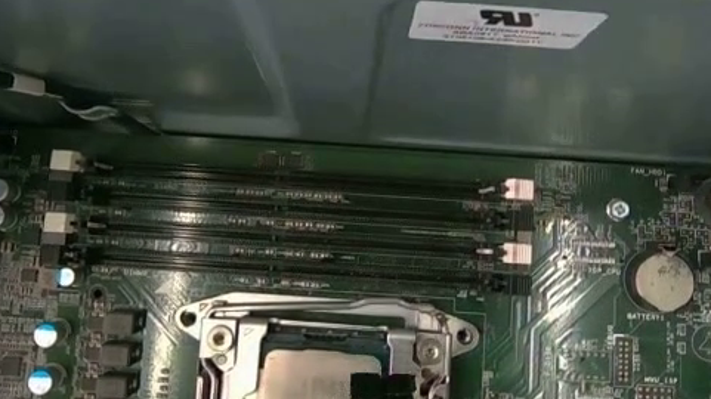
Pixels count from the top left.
**Question:** What width must the gripper clear to close on the round coin battery at column 660, row 281 in cm? Reply in plain English.
**Answer:** Roughly 2.3 centimetres.

**Question:** Hey, which is nearer the camera, the white sticker at column 506, row 21 or the round coin battery at column 660, row 281? Reply in plain English.
**Answer:** The white sticker, it seems.

